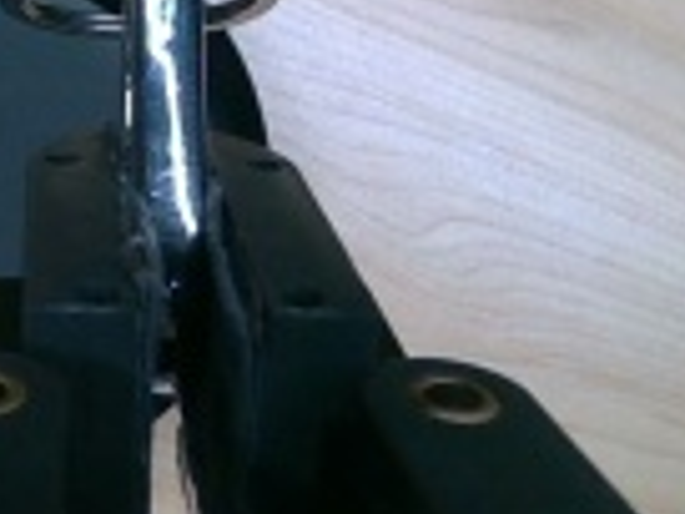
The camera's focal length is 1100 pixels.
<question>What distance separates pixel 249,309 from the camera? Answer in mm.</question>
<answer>It's roughly 82 millimetres from the lens.</answer>
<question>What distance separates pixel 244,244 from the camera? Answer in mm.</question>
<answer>It's roughly 87 millimetres from the lens.</answer>
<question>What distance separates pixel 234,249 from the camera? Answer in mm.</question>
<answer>It's roughly 88 millimetres from the lens.</answer>
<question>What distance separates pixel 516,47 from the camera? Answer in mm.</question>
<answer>It's roughly 343 millimetres from the lens.</answer>
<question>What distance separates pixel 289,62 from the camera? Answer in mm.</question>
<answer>It's roughly 323 millimetres from the lens.</answer>
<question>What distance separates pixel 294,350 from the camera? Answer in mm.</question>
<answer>It's roughly 79 millimetres from the lens.</answer>
